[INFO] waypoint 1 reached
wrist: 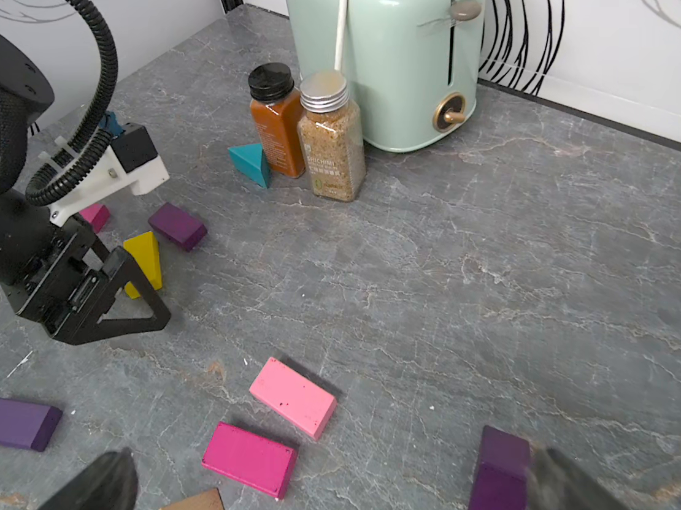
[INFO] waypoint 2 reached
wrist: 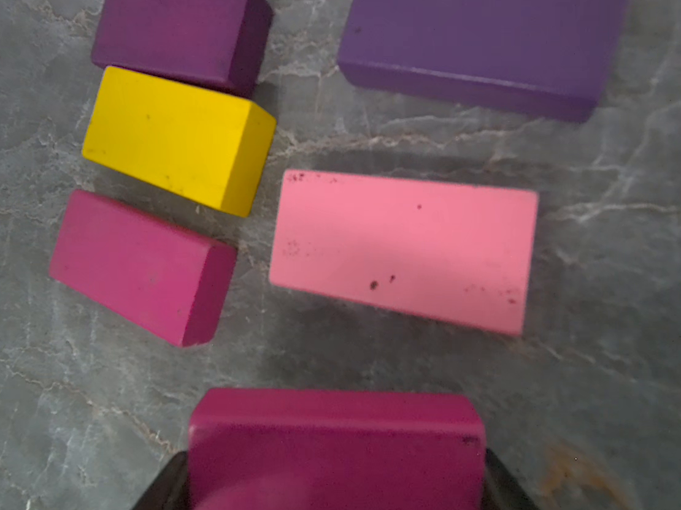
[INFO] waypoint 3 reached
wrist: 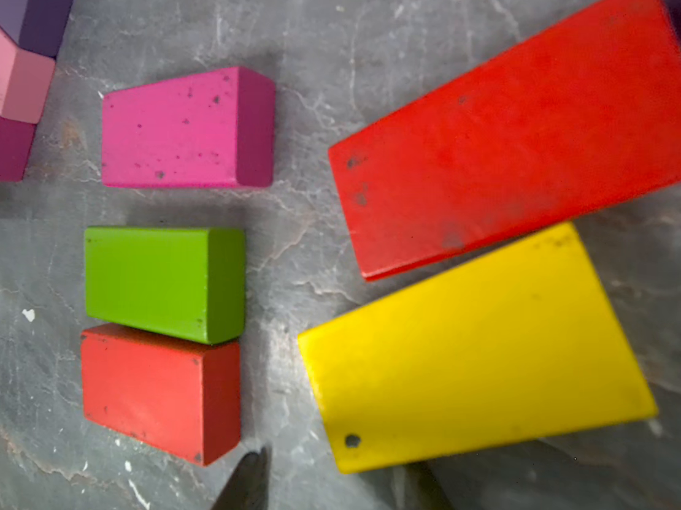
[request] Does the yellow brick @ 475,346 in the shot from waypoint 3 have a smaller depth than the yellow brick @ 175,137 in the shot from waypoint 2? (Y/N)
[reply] Y
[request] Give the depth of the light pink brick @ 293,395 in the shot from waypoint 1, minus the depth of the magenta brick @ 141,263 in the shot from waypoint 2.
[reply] 7.0 inches
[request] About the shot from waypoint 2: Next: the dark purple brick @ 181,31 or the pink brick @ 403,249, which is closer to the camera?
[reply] The pink brick
